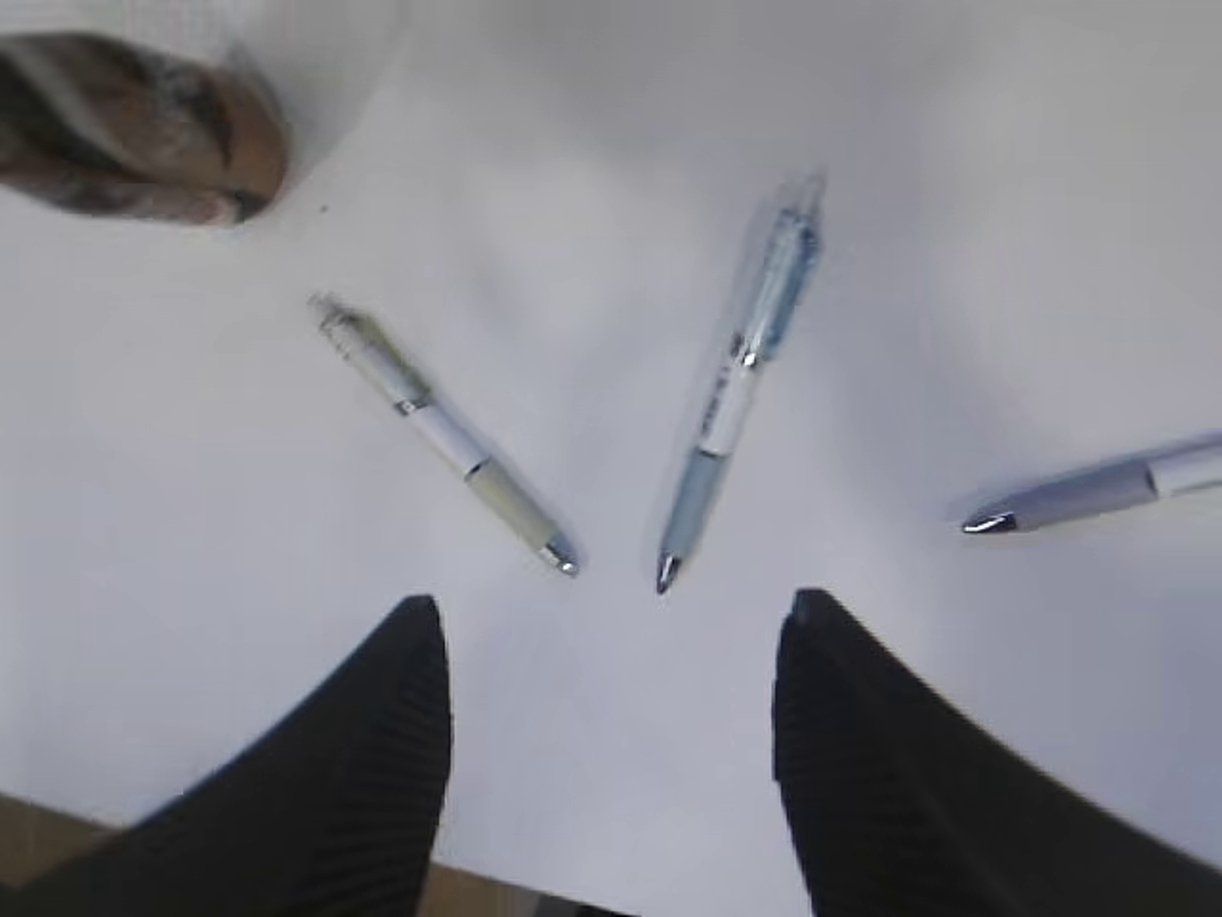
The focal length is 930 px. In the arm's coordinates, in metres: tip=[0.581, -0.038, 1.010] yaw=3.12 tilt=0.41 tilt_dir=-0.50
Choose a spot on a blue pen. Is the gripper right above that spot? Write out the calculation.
Blue pen: pixel (736, 383)
Going straight down, the gripper lands at: (822, 356)
Offset right in the picture: about -0.028 m
Offset up in the picture: about -0.010 m
Picture right, in the arm's axes = (cos(yaw), sin(yaw)) = (cos(3.12), sin(3.12)) = (-1.000, 0.022)
Picture up, in the arm's axes = (-sin(yaw), cos(yaw)) = (-0.022, -1.000)
Move = offset right * picture right + offset up * picture up = -0.028 * (-1.000, 0.022) + (-0.010) * (-0.022, -1.000) = (0.028, 0.009) m
New position = tip + move = (0.581, -0.038) + (0.028, 0.009) = (0.609, -0.029) m
Length of the move = sqrt(0.028^2 + 0.009^2) = 0.029 m
Lined up (within 0.02 m)? 0.029 >= 0.02, so no
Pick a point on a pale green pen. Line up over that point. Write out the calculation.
Pale green pen: pixel (442, 434)
Going straight down, the gripper lands at: (822, 356)
Offset right in the picture: about -0.139 m
Offset up in the picture: about -0.037 m
Picture right, in the arm's axes = (cos(yaw), sin(yaw)) = (cos(3.12), sin(3.12)) = (-1.000, 0.022)
Picture up, in the arm's axes = (-sin(yaw), cos(yaw)) = (-0.022, -1.000)
Move = offset right * picture right + offset up * picture up = -0.139 * (-1.000, 0.022) + (-0.037) * (-0.022, -1.000) = (0.140, 0.034) m
New position = tip + move = (0.581, -0.038) + (0.140, 0.034) = (0.721, -0.004) m
Length of the move = sqrt(0.140^2 + 0.034^2) = 0.144 m
Lined up before the move (within 0.02 m)? 0.144 >= 0.02, so no
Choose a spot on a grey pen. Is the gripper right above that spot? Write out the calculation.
Grey pen: pixel (1098, 490)
Going straight down, the gripper lands at: (822, 356)
Offset right in the picture: about 0.086 m
Offset up in the picture: about -0.035 m
Picture right, in the arm's axes = (cos(yaw), sin(yaw)) = (cos(3.12), sin(3.12)) = (-1.000, 0.022)
Picture up, in the arm's axes = (-sin(yaw), cos(yaw)) = (-0.022, -1.000)
Move = offset right * picture right + offset up * picture up = 0.086 * (-1.000, 0.022) + (-0.035) * (-0.022, -1.000) = (-0.085, 0.037) m
New position = tip + move = (0.581, -0.038) + (-0.085, 0.037) = (0.496, -0.001) m
Length of the move = sqrt((-0.085)^2 + 0.037^2) = 0.093 m
Lined up (within 0.02 m)? 0.093 >= 0.02, so no
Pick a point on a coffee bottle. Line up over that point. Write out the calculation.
Coffee bottle: pixel (134, 132)
Going straight down, the gripper lands at: (822, 356)
Offset right in the picture: about -0.211 m
Offset up in the picture: about 0.070 m
Picture right, in the arm's axes = (cos(yaw), sin(yaw)) = (cos(3.12), sin(3.12)) = (-1.000, 0.022)
Picture up, in the arm's axes = (-sin(yaw), cos(yaw)) = (-0.022, -1.000)
Move = offset right * picture right + offset up * picture up = -0.211 * (-1.000, 0.022) + 0.070 * (-0.022, -1.000) = (0.209, -0.075) m
New position = tip + move = (0.581, -0.038) + (0.209, -0.075) = (0.790, -0.113) m
Length of the move = sqrt(0.209^2 + (-0.075)^2) = 0.222 m
Lined up before the move (within 0.02 m)? 0.222 >= 0.02, so no
